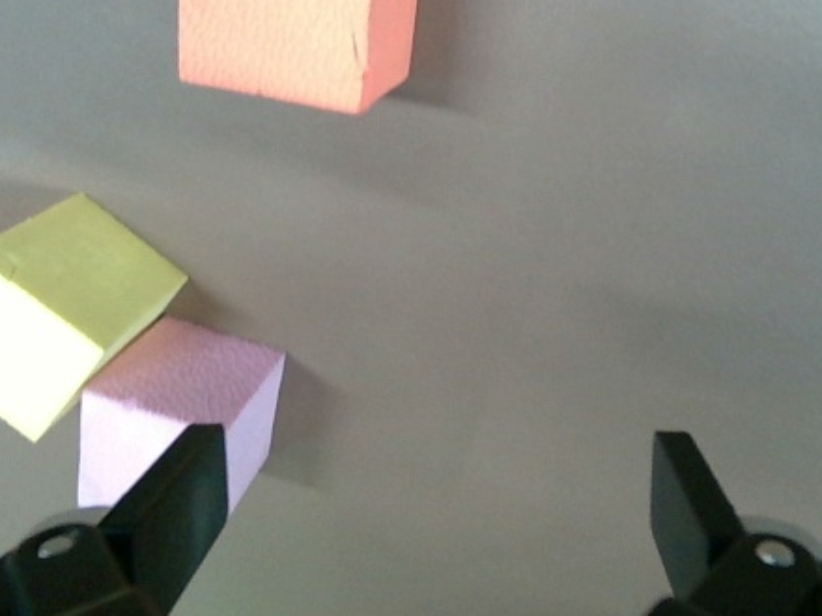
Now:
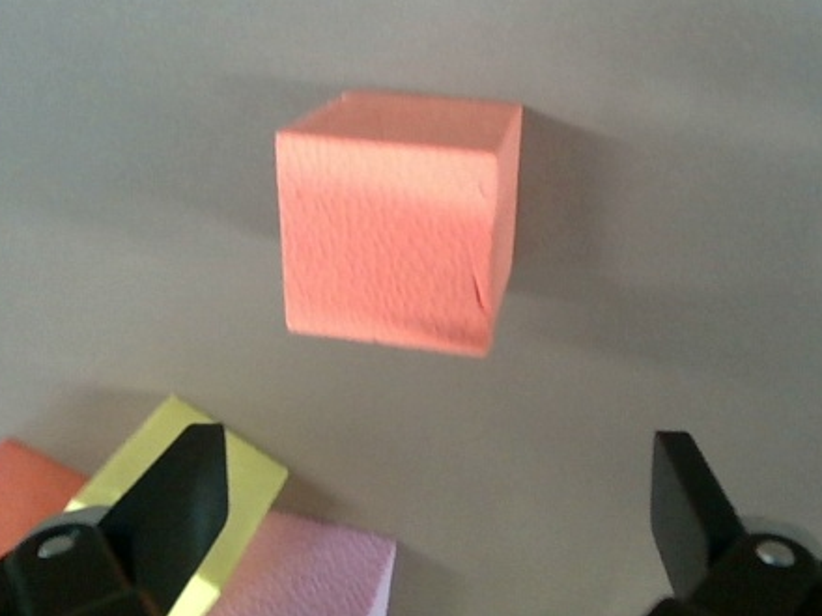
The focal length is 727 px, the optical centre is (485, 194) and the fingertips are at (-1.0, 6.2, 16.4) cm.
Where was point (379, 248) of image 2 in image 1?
out of view
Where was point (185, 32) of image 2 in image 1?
out of view
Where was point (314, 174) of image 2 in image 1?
out of view
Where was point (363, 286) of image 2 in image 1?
[251, 36]
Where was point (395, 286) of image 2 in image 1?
[280, 38]
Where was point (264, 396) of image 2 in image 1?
[165, 198]
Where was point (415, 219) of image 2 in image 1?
out of view
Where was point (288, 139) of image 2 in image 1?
out of view
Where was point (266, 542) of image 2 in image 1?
[159, 339]
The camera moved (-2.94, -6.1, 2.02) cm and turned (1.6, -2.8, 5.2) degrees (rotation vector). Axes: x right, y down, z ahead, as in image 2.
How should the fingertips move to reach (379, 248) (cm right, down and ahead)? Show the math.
In image 1: out of view, so can't triangulate
Depth by eye ≈ 19.7 cm
Right of the camera = (x − centre x) × depth / focal length = (379 − 485) × 19.7 / 727 = -2.9 cm
Down from the camera = (y − centre y) × depth / focal length = (248 − 194) × 19.7 / 727 = 1.5 cm
Offset = (right, down, depth) − fingertips = (-2.9, 1.5, 19.7) − (-1.0, 6.2, 16.4) = (-1.9, -4.7, 3.3) cm
Would the fingertips close on that exact spot? no
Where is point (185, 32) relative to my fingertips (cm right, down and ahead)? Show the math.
In image 1: out of view, so can't triangulate
Depth by eye ≈ 24.8 cm
Right of the camera = (x − centre x) × depth / focal length = (185 − 485) × 24.8 / 727 = -10.2 cm
Down from the camera = (y − centre y) × depth / focal length = (32 − 194) × 24.8 / 727 = -5.5 cm
Offset = (right, down, depth) − fingertips = (-10.2, -5.5, 24.8) − (-1.0, 6.2, 16.4) = (-9.2, -11.7, 8.4) cm
Would the fingertips close on that exact spot? no
